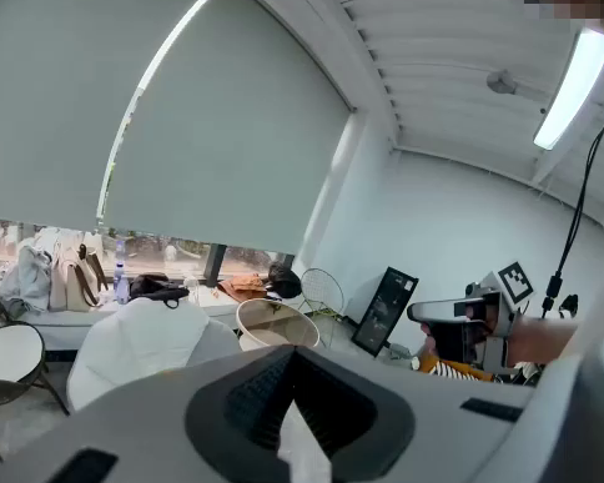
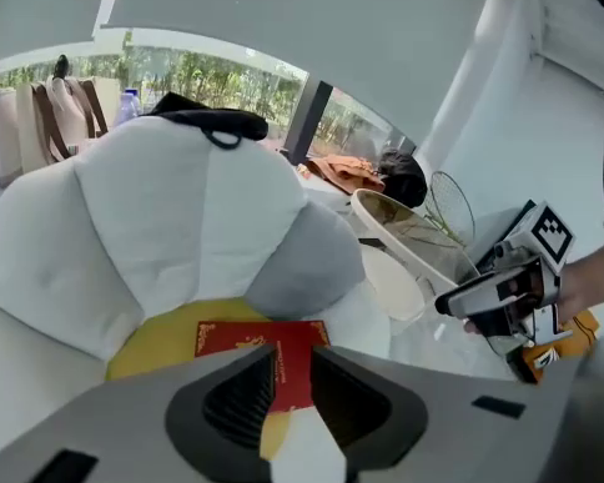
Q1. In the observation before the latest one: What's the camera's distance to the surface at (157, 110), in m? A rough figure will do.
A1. Roughly 0.7 m from the viewpoint.

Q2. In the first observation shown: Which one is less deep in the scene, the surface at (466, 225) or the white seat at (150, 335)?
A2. Going with the white seat at (150, 335).

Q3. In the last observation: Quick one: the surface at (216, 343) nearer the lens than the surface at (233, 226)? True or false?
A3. True.

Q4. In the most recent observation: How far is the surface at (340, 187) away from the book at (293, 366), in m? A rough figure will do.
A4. Close to 0.8 m.

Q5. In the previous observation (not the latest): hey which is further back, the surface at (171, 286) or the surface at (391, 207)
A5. The surface at (391, 207) is the farther one.

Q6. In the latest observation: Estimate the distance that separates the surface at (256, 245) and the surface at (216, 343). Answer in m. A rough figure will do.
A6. Close to 0.2 m.

